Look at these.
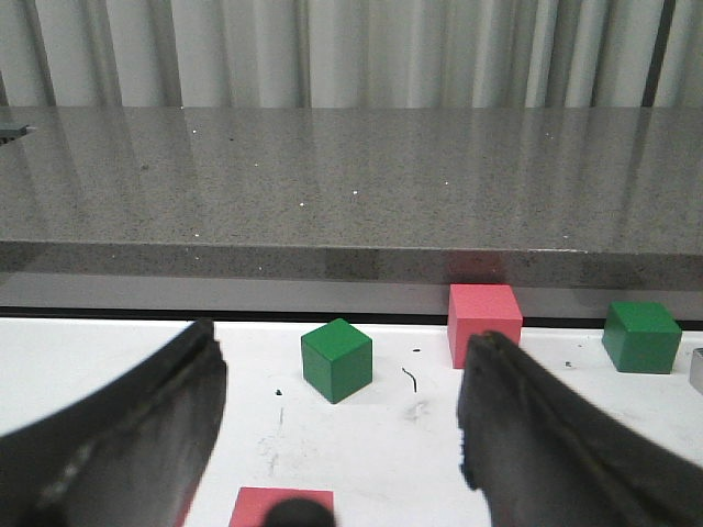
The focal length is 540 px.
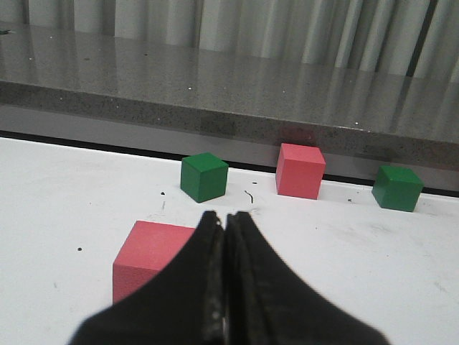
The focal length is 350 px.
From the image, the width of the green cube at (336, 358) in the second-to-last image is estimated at 0.064 metres.
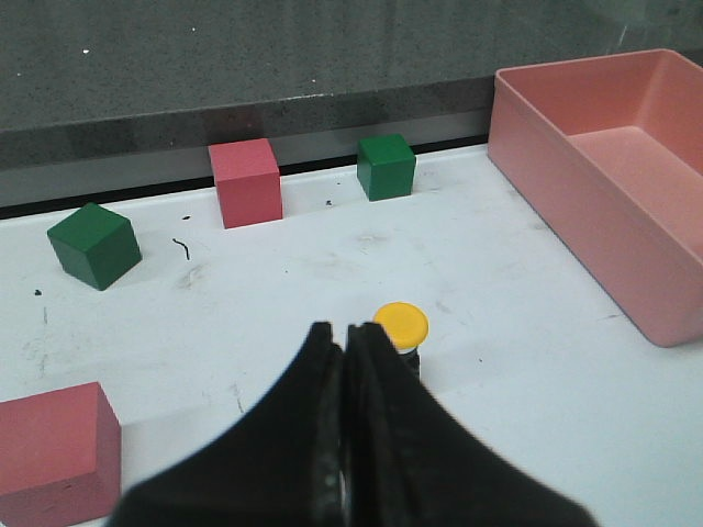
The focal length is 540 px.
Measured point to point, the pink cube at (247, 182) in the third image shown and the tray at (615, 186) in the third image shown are 0.320 metres apart.
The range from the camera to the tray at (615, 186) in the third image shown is 0.442 metres.
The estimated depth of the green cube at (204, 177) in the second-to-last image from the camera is 0.468 metres.
